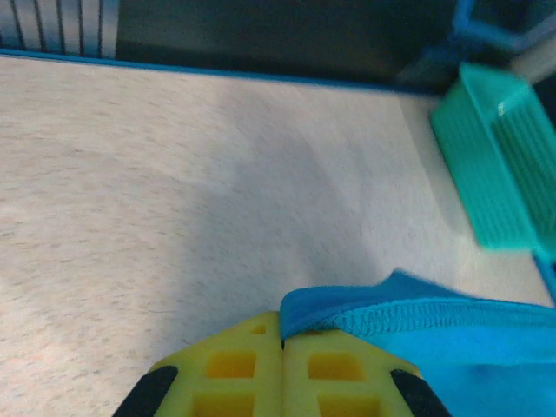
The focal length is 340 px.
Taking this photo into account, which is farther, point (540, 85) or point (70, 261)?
point (540, 85)

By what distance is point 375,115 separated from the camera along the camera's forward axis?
593 millimetres

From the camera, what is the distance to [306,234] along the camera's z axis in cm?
43.8

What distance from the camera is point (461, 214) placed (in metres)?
0.612

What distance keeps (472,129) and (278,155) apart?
1.164 feet

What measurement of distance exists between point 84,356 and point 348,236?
333 mm

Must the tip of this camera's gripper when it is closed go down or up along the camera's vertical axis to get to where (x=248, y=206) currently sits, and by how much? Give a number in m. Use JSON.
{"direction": "up", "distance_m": 0.036}

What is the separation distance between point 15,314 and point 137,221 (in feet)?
0.410

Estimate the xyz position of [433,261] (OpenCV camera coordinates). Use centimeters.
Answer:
(24.8, 8.4, 53.4)

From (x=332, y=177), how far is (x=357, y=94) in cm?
19.1

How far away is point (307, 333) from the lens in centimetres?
7.8

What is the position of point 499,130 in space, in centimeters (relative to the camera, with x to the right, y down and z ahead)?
(48.9, -17.0, 73.6)

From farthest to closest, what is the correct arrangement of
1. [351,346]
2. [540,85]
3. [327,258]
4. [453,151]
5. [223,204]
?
1. [540,85]
2. [453,151]
3. [327,258]
4. [223,204]
5. [351,346]

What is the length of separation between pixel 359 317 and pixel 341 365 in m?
0.018

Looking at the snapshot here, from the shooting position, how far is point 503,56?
66.4cm

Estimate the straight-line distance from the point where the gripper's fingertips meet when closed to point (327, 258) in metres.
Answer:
0.354

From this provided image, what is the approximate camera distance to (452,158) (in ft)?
2.062

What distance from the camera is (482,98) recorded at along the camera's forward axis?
689 mm

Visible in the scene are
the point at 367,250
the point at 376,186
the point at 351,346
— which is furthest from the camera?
the point at 376,186

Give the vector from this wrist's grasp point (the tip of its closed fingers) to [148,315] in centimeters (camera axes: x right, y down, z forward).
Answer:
(-12.5, 6.9, 22.8)

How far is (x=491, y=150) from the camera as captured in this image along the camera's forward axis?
0.545 m

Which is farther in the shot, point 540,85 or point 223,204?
point 540,85

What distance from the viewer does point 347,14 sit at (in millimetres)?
449

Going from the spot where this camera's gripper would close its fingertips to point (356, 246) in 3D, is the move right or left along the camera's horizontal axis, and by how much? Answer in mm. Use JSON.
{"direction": "right", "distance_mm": 108}

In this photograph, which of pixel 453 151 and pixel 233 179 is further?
pixel 453 151

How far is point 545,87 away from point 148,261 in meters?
0.823

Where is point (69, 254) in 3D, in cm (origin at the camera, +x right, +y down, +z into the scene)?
(-19.2, 4.3, 30.8)
